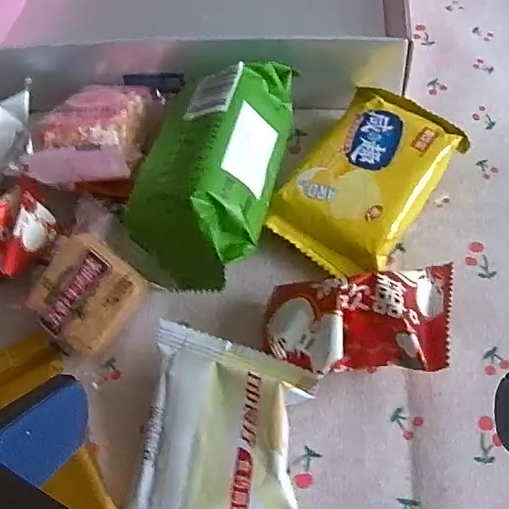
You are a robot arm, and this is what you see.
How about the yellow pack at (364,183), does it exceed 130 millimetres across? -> nope
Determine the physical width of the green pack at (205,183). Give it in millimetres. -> 51
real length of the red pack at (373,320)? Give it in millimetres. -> 67
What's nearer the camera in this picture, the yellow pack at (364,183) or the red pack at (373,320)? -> red pack
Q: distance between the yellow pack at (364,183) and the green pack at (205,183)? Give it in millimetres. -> 69
